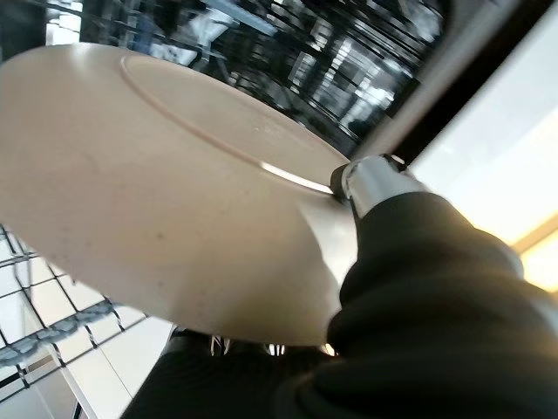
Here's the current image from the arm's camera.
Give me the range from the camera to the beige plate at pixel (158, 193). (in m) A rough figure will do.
0.08 metres.
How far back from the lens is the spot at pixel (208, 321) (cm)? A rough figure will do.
8 centimetres.
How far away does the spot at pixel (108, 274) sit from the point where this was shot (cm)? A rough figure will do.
7 centimetres.
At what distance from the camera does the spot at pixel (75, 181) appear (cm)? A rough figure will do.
8 centimetres.
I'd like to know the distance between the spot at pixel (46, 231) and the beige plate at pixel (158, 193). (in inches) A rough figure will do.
1 inch.
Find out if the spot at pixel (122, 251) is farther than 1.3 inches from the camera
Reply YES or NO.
YES.
